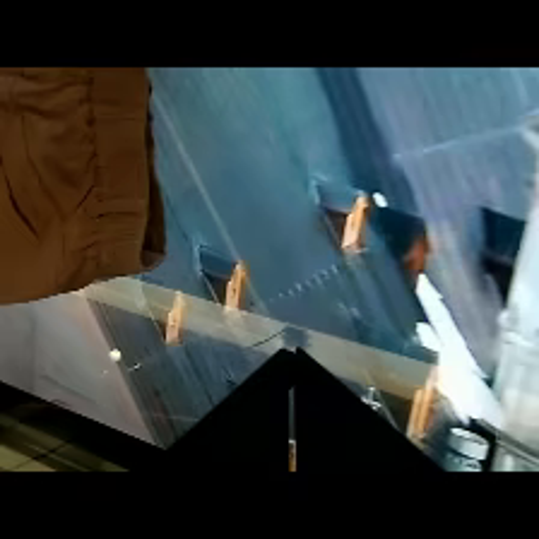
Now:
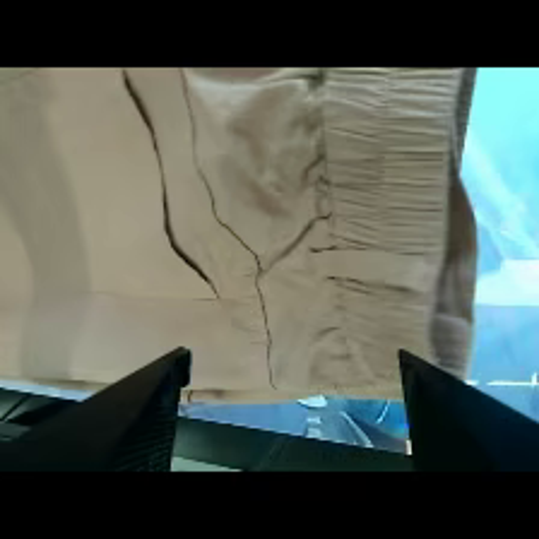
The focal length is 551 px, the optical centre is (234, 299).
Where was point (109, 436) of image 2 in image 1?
on the gripper
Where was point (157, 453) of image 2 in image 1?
on the gripper
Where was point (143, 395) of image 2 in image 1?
on the gripper
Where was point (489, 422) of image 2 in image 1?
on the gripper
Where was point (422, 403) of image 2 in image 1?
on the gripper
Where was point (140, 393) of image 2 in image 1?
on the gripper
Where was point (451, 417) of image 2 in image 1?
on the gripper
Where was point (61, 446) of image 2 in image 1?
on the gripper
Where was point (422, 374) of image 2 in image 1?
on the gripper
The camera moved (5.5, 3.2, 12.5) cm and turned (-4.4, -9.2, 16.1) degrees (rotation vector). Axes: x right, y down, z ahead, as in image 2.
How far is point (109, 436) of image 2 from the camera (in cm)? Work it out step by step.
In image 1: it moves with the camera, so can't triangulate
Depth ≈ 11.2 cm
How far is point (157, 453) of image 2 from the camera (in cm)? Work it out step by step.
In image 1: it moves with the camera, so can't triangulate
Depth ≈ 14.4 cm
